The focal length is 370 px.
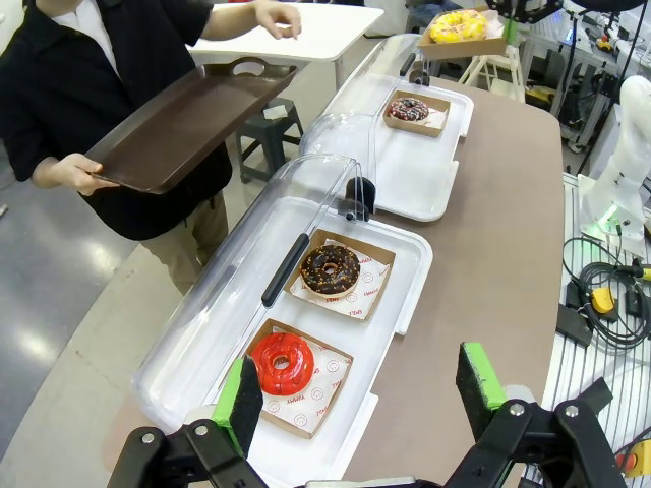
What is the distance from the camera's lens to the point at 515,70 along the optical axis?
183.3cm

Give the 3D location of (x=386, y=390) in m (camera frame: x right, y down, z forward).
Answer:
(0.098, 0.202, 0.504)

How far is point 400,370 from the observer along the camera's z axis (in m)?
0.52

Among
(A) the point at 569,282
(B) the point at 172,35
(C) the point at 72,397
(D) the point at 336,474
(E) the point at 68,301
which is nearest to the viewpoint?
(D) the point at 336,474

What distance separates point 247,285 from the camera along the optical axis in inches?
23.50

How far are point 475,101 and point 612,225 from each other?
1.779 feet

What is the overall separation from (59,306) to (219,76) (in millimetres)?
1629

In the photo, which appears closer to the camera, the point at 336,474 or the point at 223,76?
the point at 336,474

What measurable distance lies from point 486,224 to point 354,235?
11.12 inches

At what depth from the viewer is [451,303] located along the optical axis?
594mm

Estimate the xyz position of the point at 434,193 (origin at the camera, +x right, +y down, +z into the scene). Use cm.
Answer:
(24.2, -12.1, 73.5)

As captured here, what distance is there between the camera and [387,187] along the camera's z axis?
73.5cm

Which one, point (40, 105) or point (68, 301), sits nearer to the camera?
point (40, 105)

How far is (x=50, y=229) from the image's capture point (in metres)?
1.90

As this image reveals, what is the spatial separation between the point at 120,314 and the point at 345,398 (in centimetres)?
148.1

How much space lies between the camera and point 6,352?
4.612 ft

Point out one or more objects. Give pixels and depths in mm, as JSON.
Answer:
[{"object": "red donut", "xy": [282, 363], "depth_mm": 516}, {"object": "chocolate donut", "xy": [330, 269], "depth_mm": 601}]

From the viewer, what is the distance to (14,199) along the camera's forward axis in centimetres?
208.1
